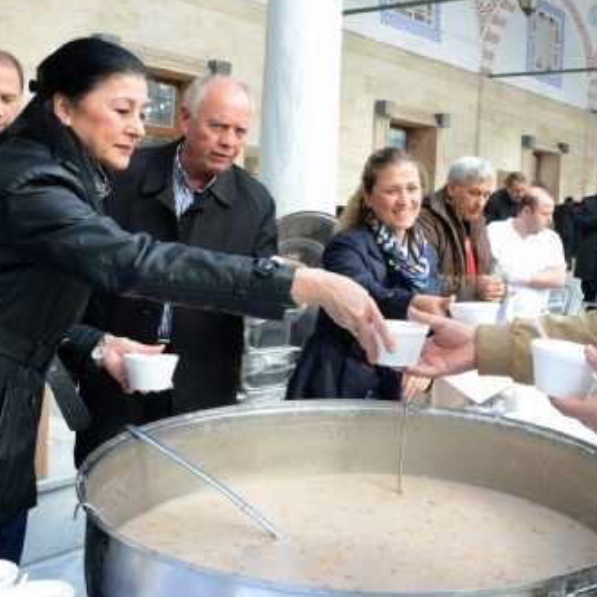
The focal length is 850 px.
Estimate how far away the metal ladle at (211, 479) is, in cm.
138.6
